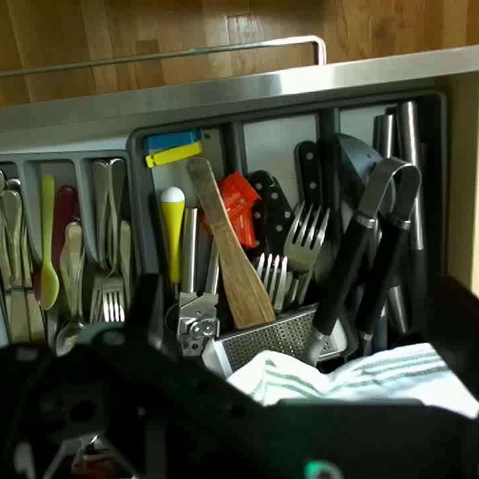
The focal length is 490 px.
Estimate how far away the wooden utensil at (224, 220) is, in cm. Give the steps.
Physical size ~ 20.0 cm
Edges: (205, 158), (256, 325)
Size in the image = sqrt((256 - 205)**2 + (325 - 158)**2) = 175 px
Depth = focal length * physical size / size in the image = 490 * 20.0 / 175 = 56.0 cm
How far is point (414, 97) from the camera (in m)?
0.508
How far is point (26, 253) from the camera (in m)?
0.571
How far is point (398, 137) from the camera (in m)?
0.529
